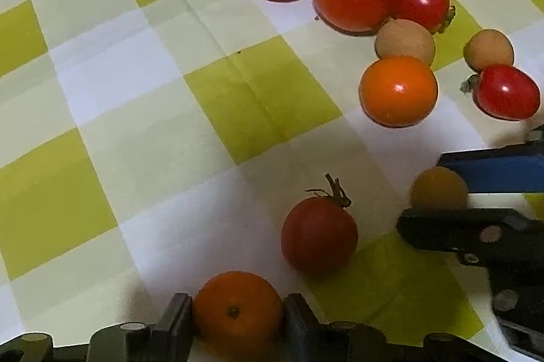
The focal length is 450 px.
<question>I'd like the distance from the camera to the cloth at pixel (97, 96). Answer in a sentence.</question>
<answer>The distance between the lens and the cloth at pixel (97, 96) is 20.8cm.</answer>
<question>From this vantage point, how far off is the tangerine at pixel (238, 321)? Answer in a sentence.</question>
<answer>Looking through the camera, the tangerine at pixel (238, 321) is about 14.1cm away.</answer>
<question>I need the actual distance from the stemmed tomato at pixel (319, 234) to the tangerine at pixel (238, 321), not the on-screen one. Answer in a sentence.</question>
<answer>The real-world distance between the stemmed tomato at pixel (319, 234) and the tangerine at pixel (238, 321) is approximately 4.3cm.</answer>
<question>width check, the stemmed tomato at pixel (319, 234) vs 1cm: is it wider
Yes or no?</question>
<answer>Yes.</answer>
